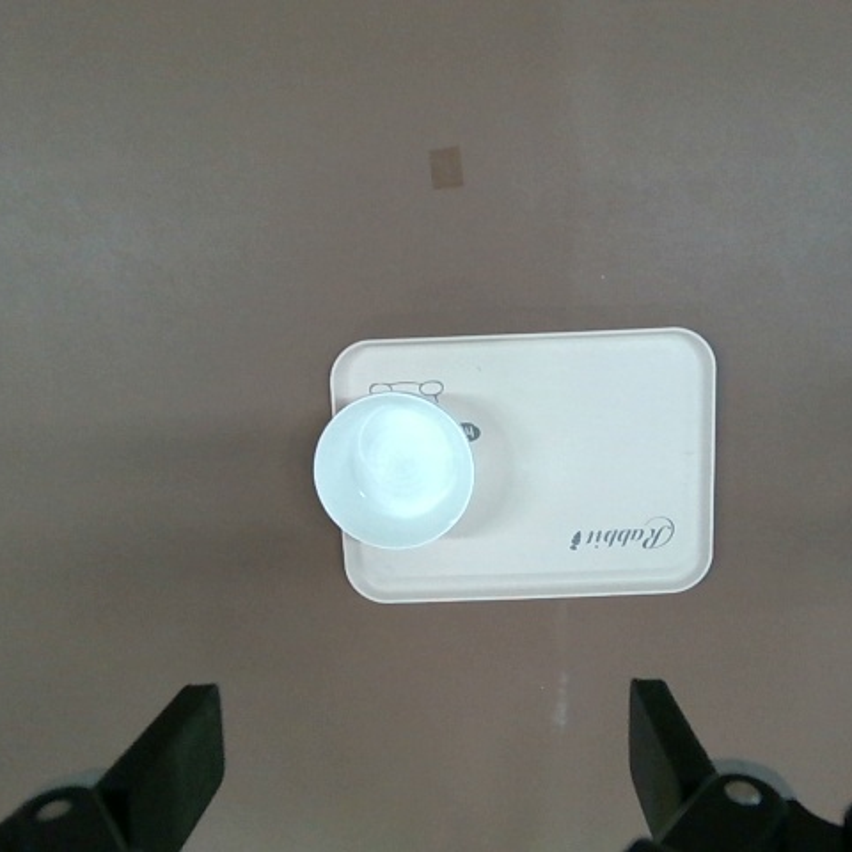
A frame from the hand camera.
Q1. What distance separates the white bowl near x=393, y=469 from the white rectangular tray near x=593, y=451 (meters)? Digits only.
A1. 0.164

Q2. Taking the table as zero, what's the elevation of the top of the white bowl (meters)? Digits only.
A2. 0.049

